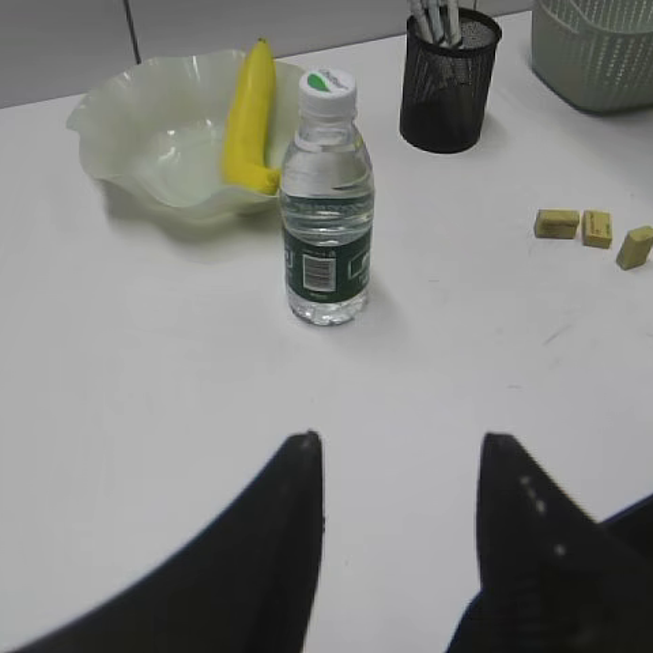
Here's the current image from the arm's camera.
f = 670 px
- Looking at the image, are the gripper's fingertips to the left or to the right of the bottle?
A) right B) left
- A)
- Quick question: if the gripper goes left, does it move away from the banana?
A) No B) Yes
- A)
